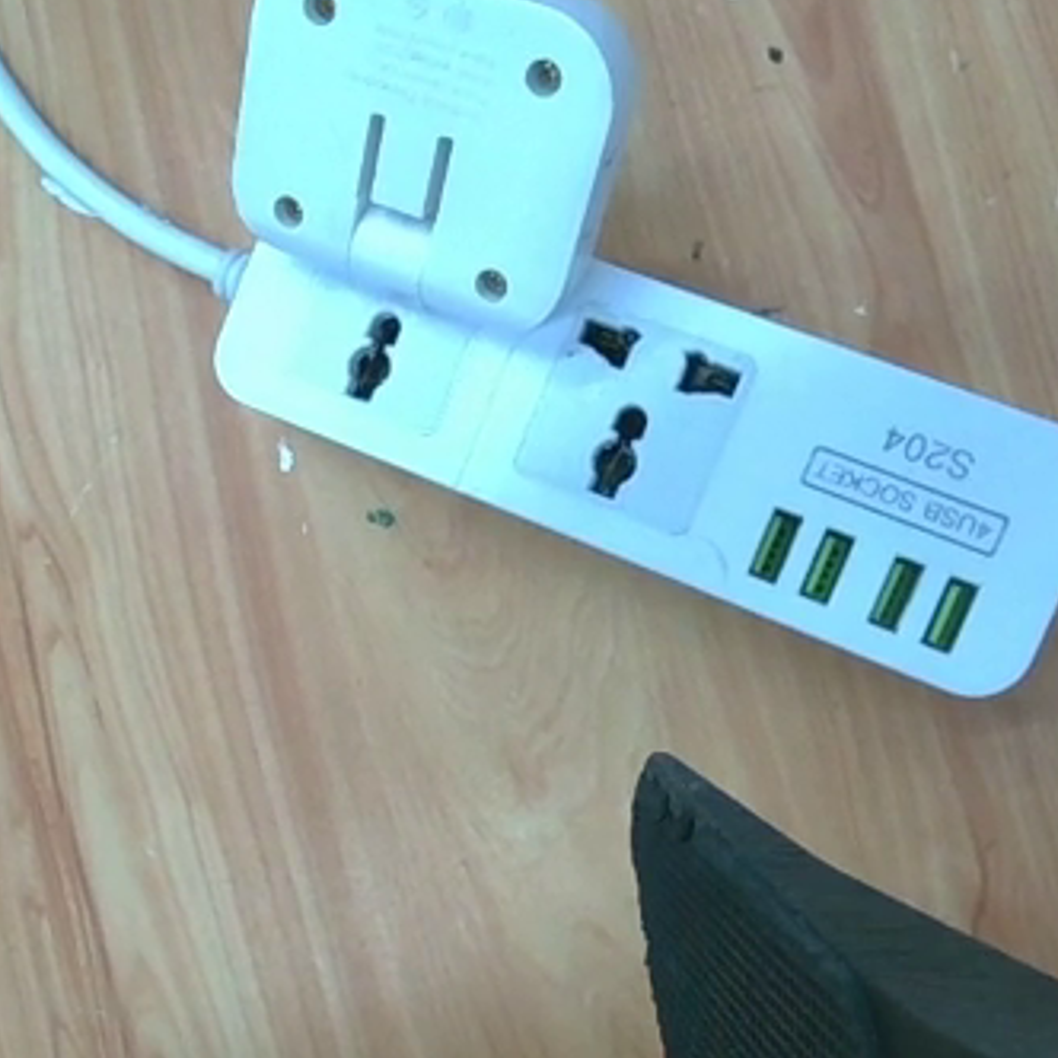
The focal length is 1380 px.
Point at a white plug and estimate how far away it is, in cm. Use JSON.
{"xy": [444, 71], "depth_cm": 22.1}
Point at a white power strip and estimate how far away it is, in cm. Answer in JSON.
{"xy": [865, 501], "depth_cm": 23.7}
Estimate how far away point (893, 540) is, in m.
0.235
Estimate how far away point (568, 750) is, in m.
0.280
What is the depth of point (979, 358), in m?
0.260
